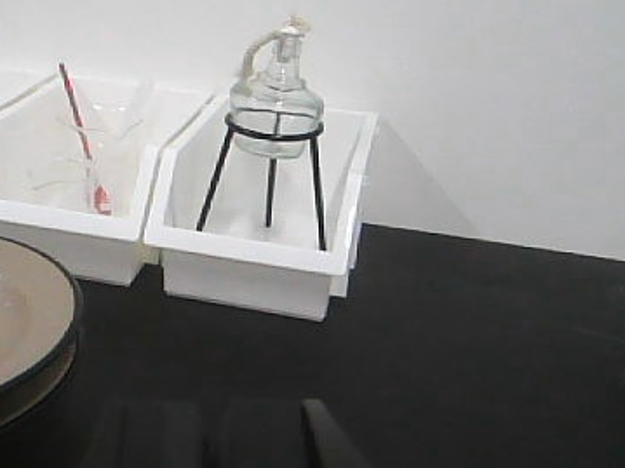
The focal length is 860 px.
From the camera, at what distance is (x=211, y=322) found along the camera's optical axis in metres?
0.657

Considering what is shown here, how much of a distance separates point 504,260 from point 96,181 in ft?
1.271

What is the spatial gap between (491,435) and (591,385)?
0.361 feet

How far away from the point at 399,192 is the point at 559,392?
0.288 meters

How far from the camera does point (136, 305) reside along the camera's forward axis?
66.6cm

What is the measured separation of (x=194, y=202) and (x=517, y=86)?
314 mm

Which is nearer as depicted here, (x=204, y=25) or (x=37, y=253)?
(x=37, y=253)

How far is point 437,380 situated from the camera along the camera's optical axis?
0.623 meters

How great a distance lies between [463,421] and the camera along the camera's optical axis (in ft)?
1.907

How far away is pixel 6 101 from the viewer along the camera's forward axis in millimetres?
753

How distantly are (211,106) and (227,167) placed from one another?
86 millimetres

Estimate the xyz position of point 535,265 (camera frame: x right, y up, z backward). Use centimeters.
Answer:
(20.2, -2.9, -82.1)

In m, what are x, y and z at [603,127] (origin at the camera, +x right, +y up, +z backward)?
(0.257, 0.095, -0.809)

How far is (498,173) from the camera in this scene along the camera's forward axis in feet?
2.746

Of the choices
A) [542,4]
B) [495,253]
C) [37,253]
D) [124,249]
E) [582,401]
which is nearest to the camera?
[37,253]

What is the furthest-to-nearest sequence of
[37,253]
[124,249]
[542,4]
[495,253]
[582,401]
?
[495,253] > [542,4] > [124,249] > [582,401] > [37,253]

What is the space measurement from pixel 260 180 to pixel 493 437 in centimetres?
31.7

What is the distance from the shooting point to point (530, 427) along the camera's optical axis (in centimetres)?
58.5

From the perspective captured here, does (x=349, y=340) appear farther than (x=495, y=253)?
No

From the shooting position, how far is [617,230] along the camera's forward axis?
844 mm

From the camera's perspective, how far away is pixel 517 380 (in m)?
0.636

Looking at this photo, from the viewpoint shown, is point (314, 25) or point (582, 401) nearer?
point (582, 401)

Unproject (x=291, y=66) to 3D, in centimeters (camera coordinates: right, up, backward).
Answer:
(-1.7, 13.4, -69.5)
